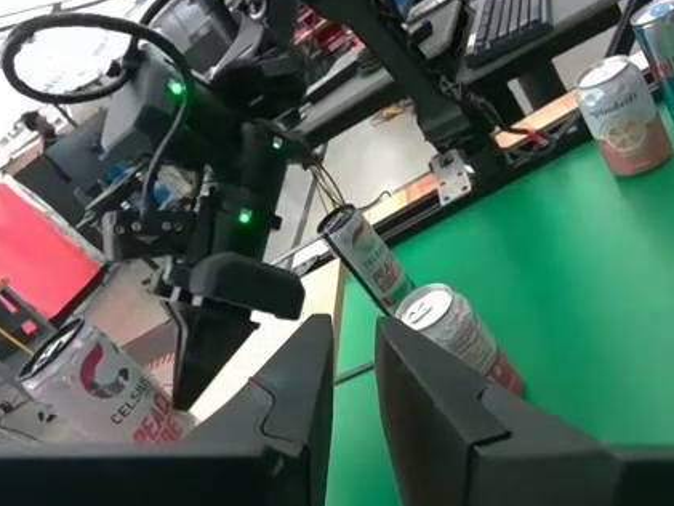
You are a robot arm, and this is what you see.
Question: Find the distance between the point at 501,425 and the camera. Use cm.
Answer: 6.3 cm.

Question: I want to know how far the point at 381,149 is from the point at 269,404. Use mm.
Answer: 3673 mm.

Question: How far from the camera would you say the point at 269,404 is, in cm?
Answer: 6.7 cm.

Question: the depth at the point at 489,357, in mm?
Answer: 436 mm.

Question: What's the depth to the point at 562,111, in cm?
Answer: 79.9 cm.

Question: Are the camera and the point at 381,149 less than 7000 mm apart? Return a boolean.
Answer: True

